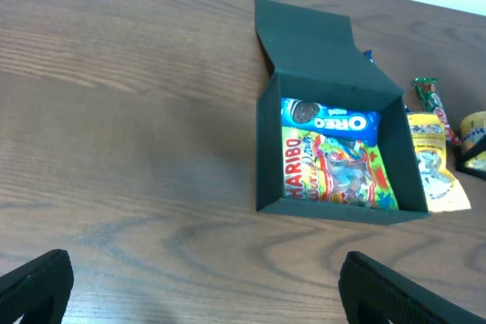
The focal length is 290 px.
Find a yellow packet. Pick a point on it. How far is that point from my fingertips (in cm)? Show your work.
Where the fingertips would meet: at (200, 265), depth ~ 9.5 cm
Yellow packet: at (446, 197), depth ~ 42.7 cm
Ahead = object depth - fingertip depth = 42.7 - 9.5 = 33.2 cm
Right of the fingertips ~ 36.0 cm
Down from the fingertips ~ 1.8 cm
Straight-line distance = sqrt(ahead**2 + right**2 + down**2) = sqrt(33.2**2 + 36.0**2 + 1.8**2) = 49.0 cm
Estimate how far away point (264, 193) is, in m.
0.387
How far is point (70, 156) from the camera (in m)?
0.387
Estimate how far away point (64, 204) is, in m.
0.364
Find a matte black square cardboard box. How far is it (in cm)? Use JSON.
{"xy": [322, 71], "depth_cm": 42.4}
